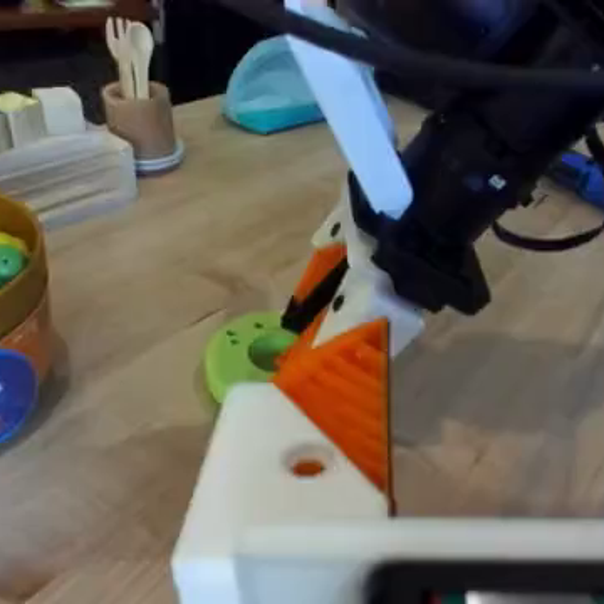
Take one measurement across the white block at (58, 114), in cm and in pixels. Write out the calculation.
Physical size ≈ 3.8 cm
Edge pixels: (56, 88), (61, 135)
Apparent size = √((61 - 56)² + (135 - 88)²) = 47 px
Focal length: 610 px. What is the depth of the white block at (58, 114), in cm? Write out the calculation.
Distance = focal length × physical size / apparent size = 610 × 3.8 / 47 = 49.3 cm
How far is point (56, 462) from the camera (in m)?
0.32
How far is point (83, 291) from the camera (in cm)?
43.3
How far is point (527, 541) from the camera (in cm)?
8.3
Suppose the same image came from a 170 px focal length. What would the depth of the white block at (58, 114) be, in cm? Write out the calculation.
Distance = focal length × physical size / apparent size = 170 × 3.8 / 47 = 13.7 cm
